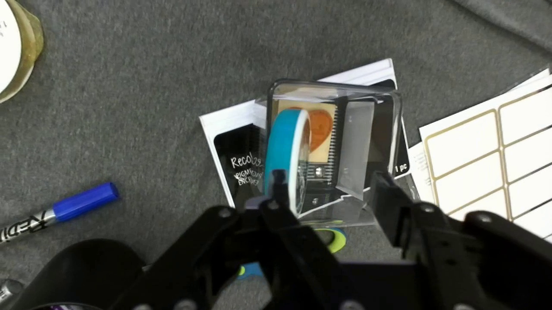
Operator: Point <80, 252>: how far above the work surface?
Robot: around 4.0 cm
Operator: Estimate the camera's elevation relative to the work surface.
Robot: around 29.7 cm
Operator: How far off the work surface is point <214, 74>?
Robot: around 0.0 cm
